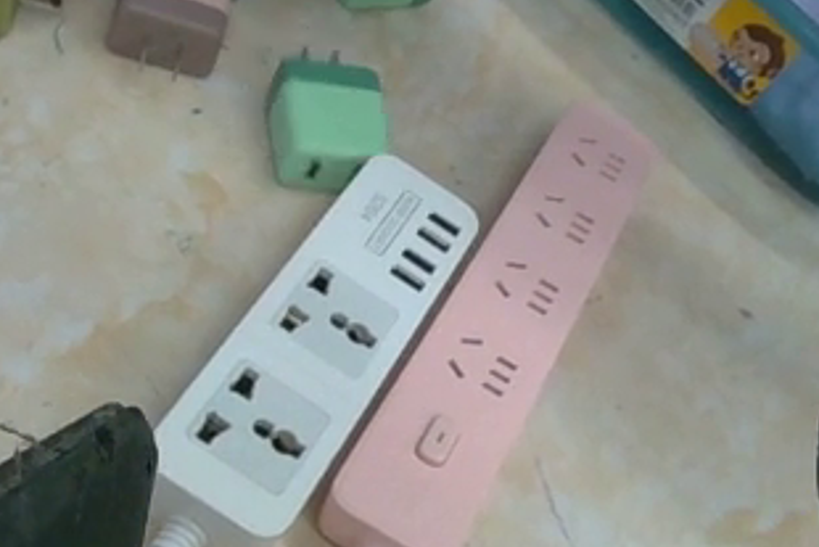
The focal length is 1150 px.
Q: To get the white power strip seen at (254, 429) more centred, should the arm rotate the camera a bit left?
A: yes
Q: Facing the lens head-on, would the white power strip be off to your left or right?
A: right
